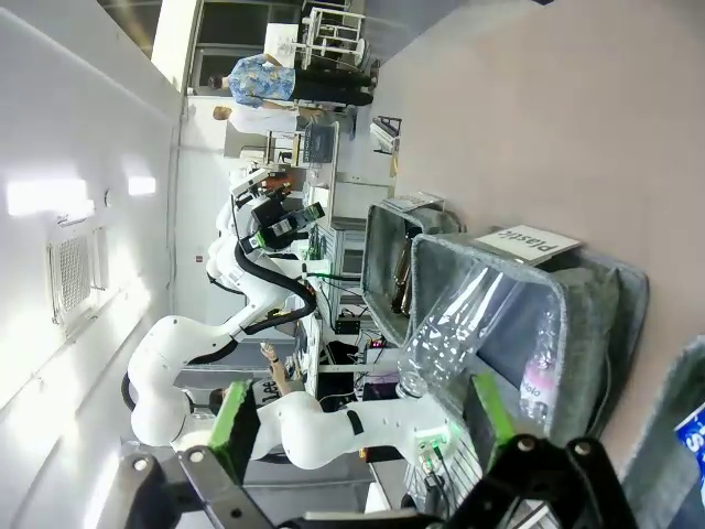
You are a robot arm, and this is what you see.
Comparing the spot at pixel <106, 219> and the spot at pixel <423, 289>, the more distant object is the spot at pixel <106, 219>.
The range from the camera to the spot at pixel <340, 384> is 2.9m.
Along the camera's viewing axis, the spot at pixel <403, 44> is 3.0m out.
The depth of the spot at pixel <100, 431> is 2.9m.
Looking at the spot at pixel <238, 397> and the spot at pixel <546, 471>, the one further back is the spot at pixel <238, 397>.
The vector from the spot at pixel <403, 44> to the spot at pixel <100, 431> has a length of 4.4m.
